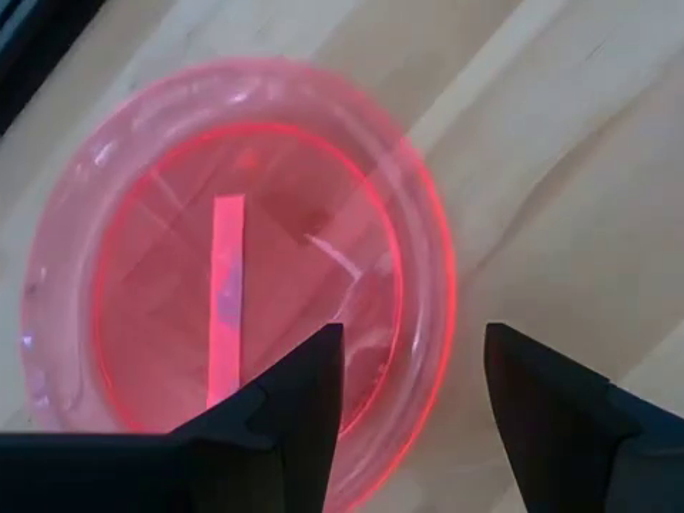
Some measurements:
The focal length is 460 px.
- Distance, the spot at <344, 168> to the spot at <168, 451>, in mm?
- The distance is about 132 mm.
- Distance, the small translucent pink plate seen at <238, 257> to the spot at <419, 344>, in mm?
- The distance is about 71 mm.
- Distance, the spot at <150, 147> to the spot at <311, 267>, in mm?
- The distance is about 86 mm.
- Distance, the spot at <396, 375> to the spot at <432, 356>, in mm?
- The distance is about 13 mm.
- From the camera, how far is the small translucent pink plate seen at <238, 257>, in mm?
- Approximately 168 mm.
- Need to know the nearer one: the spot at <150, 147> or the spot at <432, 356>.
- The spot at <432, 356> is closer to the camera.
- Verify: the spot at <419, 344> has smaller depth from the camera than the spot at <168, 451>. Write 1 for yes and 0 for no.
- 0
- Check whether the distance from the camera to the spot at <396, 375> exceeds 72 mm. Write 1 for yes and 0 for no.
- 1
